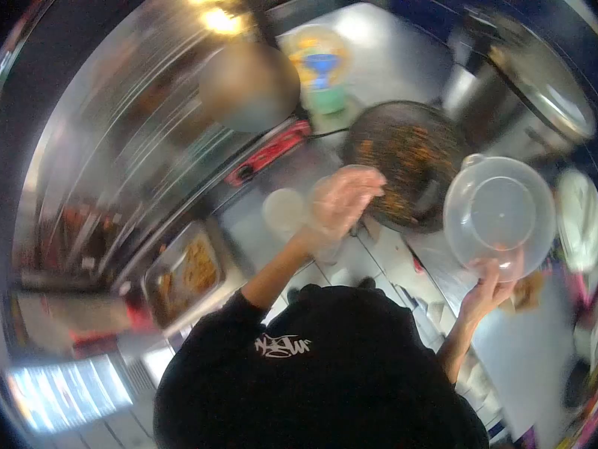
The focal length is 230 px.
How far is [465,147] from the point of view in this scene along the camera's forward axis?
442 mm

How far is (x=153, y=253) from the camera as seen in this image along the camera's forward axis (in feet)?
1.82

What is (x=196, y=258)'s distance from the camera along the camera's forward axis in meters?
0.61

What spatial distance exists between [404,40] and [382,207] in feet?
2.39

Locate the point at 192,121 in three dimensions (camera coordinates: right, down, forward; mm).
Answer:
(-287, -274, 526)

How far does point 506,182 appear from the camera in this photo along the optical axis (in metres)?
0.21

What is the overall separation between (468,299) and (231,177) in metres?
0.56

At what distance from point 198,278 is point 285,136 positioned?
44.1cm

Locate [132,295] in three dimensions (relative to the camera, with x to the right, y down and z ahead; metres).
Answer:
(-0.592, 0.250, 0.628)

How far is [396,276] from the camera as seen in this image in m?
1.18

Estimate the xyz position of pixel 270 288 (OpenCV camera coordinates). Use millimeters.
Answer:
(-44, 98, 342)

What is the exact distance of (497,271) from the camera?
0.23 metres

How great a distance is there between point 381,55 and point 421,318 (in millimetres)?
1308

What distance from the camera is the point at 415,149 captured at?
50.1 cm

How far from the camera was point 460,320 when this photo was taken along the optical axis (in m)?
0.27

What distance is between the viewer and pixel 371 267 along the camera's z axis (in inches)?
49.80
